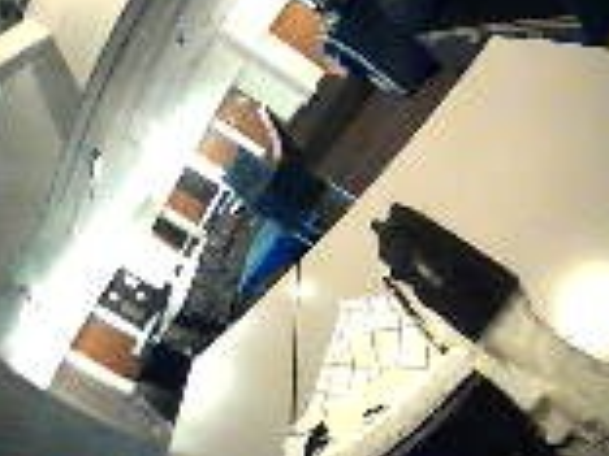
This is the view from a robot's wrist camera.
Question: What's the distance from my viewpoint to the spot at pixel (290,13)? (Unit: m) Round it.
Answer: Looks like 5.53m.

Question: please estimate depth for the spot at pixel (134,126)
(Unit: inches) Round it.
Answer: Its depth is about 185in.

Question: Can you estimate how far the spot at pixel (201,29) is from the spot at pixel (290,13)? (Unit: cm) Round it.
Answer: Just about 227cm.

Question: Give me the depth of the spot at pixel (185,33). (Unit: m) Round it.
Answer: Somewhere near 4.16m.

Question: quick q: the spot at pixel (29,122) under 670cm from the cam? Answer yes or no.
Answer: yes

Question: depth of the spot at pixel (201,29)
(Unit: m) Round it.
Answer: Roughly 4.51m.

